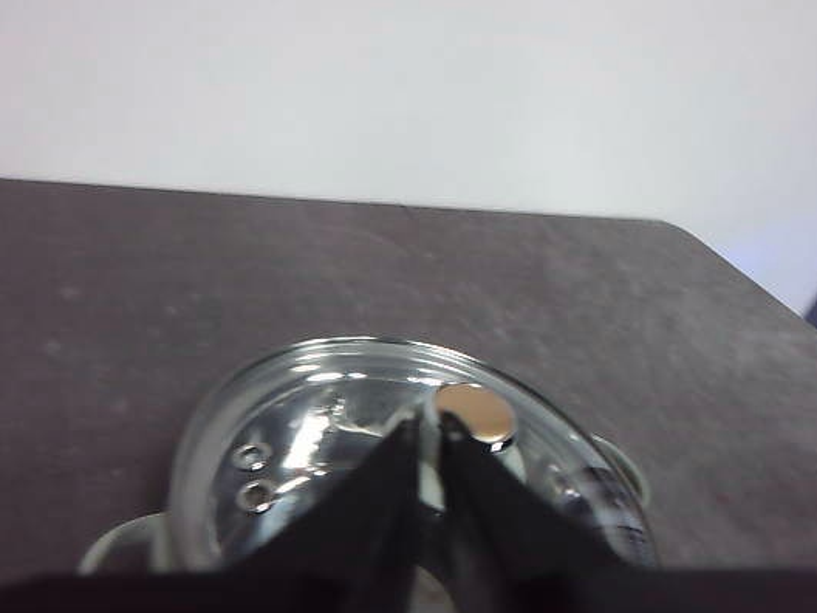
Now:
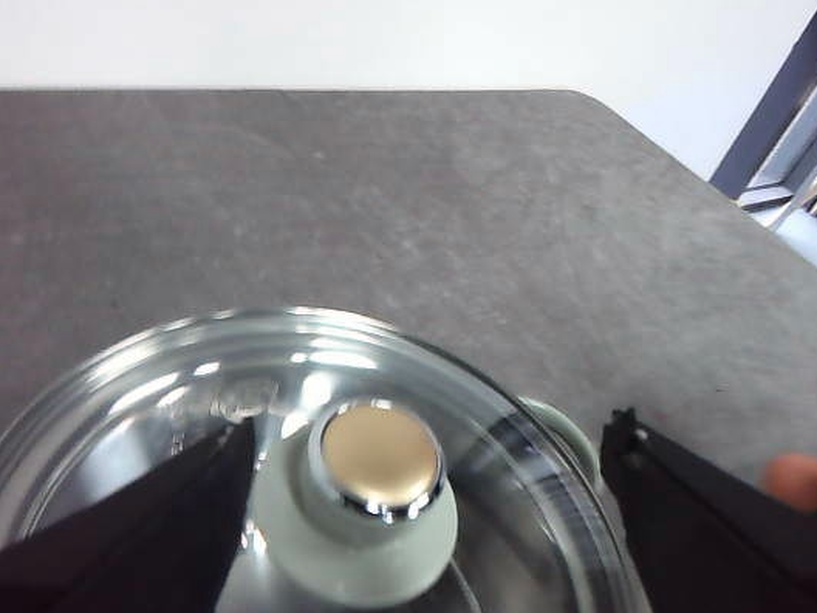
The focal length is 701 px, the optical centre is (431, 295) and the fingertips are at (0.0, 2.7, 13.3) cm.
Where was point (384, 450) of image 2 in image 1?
[475, 411]
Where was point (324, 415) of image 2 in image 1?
[435, 388]
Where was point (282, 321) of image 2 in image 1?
[404, 350]
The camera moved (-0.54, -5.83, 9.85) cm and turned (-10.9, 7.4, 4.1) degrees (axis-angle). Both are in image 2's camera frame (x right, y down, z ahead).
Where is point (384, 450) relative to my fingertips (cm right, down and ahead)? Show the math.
In image 1: (475, 411)
Lens distortion: small
With the camera's turn undone = (475, 411) rotated by (10.9, -7.4, -4.1) degrees = (387, 276)
Parallax in y = 276 - 450 = -174 px
Pixels from centre = 276 - 295 = -19 px
Depth = (focal length * move down - pixels from centre * move ahead) / parallax = (701 * (-5.83) - (-19) * 9.85) / (-174) = (-4086.83 - (-187.15)) / (-174) = -3899.68 / (-174) = 22.4 cm
Right of the camera = (x - centre x) * depth / focal length = (384 - 431) * 22.4 / 701 = -1.5 cm
Down from the camera = (y - centre y) * depth / focal length = (450 - 295) * 22.4 / 701 = 5.0 cm
From the fingertips = (right, down, depth) - fingertips = (-1.5, 5.0, 22.4) - (0.0, 2.7, 13.3) = (-1.5, 2.3, 9.1) cm
Between the fingers? no
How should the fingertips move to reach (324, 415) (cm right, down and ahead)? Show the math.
In image 1: (435, 388)
Lens distortion: small
With the camera's turn undone = (435, 388) rotated by (10.9, -7.4, -4.1) degrees = (346, 257)
Parallax in y = 257 - 415 = -158 px
Pixels from centre = 257 - 295 = -38 px
Depth = (focal length * move down - pixels from centre * move ahead) / parallax = (701 * (-5.83) - (-38) * 9.85) / (-158) = (-4086.83 - (-374.3)) / (-158) = -3712.53 / (-158) = 23.5 cm
Right of the camera = (x - centre x) * depth / focal length = (324 - 431) * 23.5 / 701 = -3.6 cm
Down from the camera = (y - centre y) * depth / focal length = (415 - 295) * 23.5 / 701 = 4.0 cm
From the fingertips = (right, down, depth) - fingertips = (-3.6, 4.0, 23.5) - (0.0, 2.7, 13.3) = (-3.6, 1.3, 10.2) cm
Between the fingers? no
